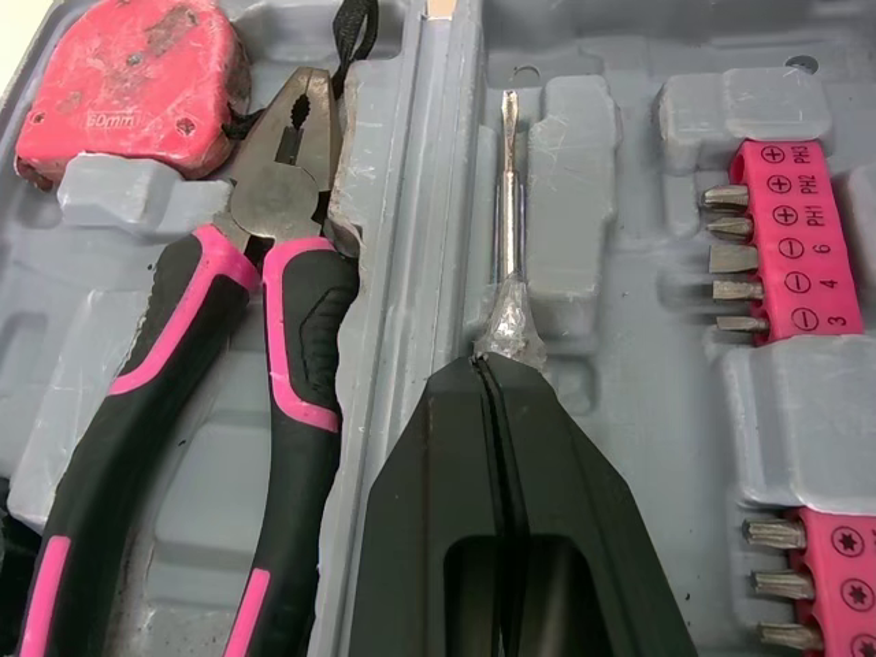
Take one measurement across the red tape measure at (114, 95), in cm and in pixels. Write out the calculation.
Real size ≈ 5.9 cm
Opposite edges: (34, 95), (247, 95)
Apparent size = 247 - 34 = 213 px
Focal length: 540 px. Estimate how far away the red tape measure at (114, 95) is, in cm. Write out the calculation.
Depth = focal length · real size / apparent size = 540 · 5.9 / 213 = 15.0 cm
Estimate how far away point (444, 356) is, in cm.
10.3
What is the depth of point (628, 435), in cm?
10.1
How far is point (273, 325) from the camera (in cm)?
11.1
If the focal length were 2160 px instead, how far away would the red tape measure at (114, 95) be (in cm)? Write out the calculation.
Depth = focal length · real size / apparent size = 2160 · 5.9 / 213 = 59.8 cm
